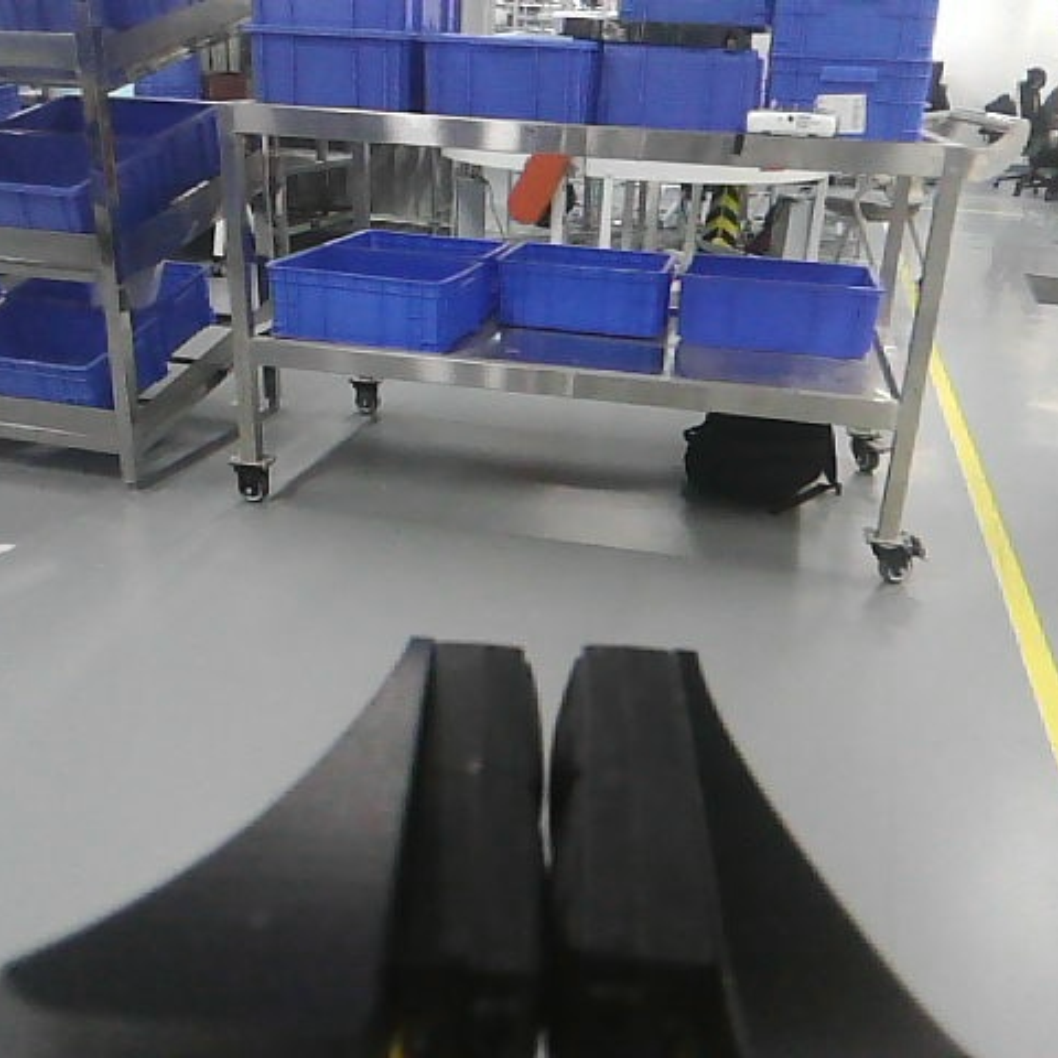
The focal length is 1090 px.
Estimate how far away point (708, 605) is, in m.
2.18
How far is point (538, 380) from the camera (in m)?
2.24
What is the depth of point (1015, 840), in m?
1.59
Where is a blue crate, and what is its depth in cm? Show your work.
Location: (556, 287)
Opposite edges: (503, 283), (668, 297)
Span in the image = √((668 - 503)² + (297 - 283)²) = 166 px
Physical span ≈ 37.5 cm
Depth = focal length × physical span / span in the image = 1090 × 37.5 / 166 = 246.2 cm
